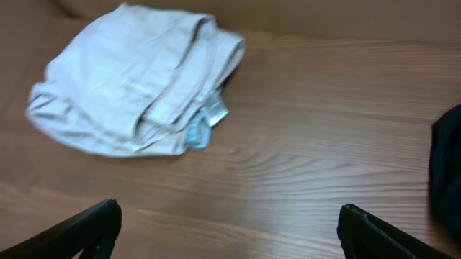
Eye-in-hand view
[INFO] sideways move to the black garment located at (445, 150): Right by 0.333 m
[INFO] fingers to the black garment located at (445, 150) forward along the gripper's axis: 0.240 m
